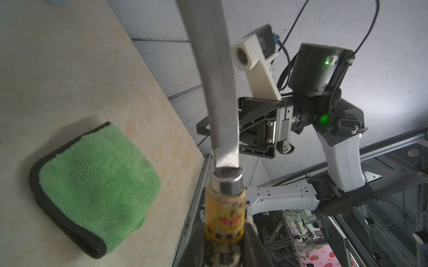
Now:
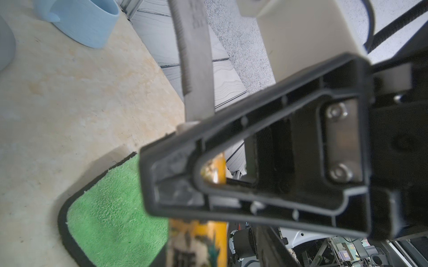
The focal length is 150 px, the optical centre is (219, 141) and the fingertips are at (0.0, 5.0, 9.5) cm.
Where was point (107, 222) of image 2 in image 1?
[83, 185]
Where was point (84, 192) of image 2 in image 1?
[56, 155]
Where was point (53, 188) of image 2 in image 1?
[18, 149]
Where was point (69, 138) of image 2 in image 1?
[32, 100]
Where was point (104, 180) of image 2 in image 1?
[78, 145]
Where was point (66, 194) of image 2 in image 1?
[34, 156]
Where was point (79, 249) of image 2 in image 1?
[56, 207]
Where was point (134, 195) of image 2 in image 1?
[110, 161]
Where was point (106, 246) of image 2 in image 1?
[83, 206]
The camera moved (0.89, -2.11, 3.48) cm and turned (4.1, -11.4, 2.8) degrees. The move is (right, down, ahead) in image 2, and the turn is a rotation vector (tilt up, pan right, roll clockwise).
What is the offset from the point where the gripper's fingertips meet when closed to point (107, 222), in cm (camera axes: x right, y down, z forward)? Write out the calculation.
Same point in image 1: (83, 185)
Lens distortion: small, but non-square pixels can throw off triangulation
Estimated depth ~ 18.9 cm
Right of the camera ~ -14.2 cm
Down from the camera ~ 9.6 cm
Offset = (right, down, depth) - fingertips = (-14.2, 9.6, 18.9) - (0.0, 5.0, 9.5) = (-14.2, 4.6, 9.4) cm
Between the fingers? no
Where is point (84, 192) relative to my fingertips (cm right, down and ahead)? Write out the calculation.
Same point in image 1: (56, 155)
Lens distortion: small
Corrected for the turn = (56, 155) rotated by (-4.1, 11.4, -2.8) degrees = (110, 169)
Disparity in x = 110 - 84 = 26 px
Pixels from centre = 110 - 219 = -109 px
Depth = (focal length * move right - pixels from centre * move ahead) / disparity = (150 * 0.89 - (-109) * 3.48) / 26 = (133.5 - (-379.32)) / 26 = 512.82 / 26 = 19.7 cm
Right of the camera ~ -17.9 cm
Down from the camera ~ 6.3 cm
Offset = (right, down, depth) - fingertips = (-17.9, 6.3, 19.7) - (0.0, 5.0, 9.5) = (-17.9, 1.3, 10.2) cm
Between the fingers? no
